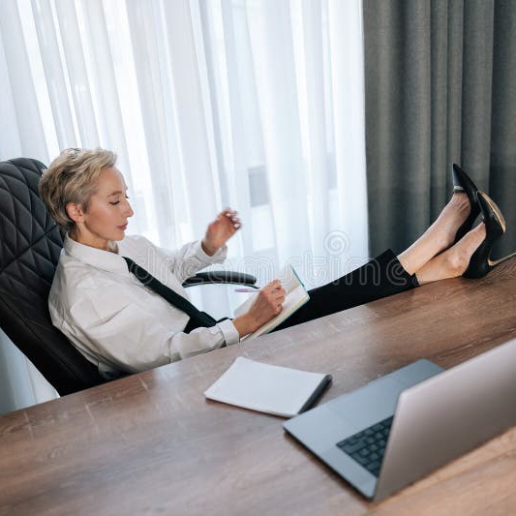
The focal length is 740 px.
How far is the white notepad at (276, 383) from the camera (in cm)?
149.4
